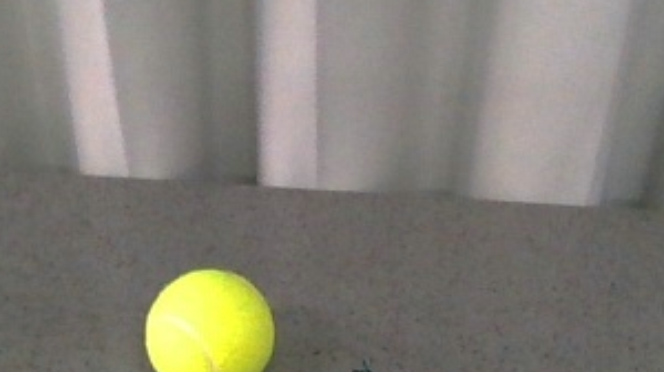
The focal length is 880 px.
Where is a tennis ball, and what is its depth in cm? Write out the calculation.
Pixel: (211, 322)
Edge pixels: (147, 335), (273, 335)
Size in pixels = 273 − 147 = 126 px
True size ≈ 6.6 cm
Distance = focal length × true size / size in pixels = 880 × 6.6 / 126 = 46.1 cm
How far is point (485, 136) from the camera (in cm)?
64.9
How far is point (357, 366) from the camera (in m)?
0.502
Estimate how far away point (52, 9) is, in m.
0.621
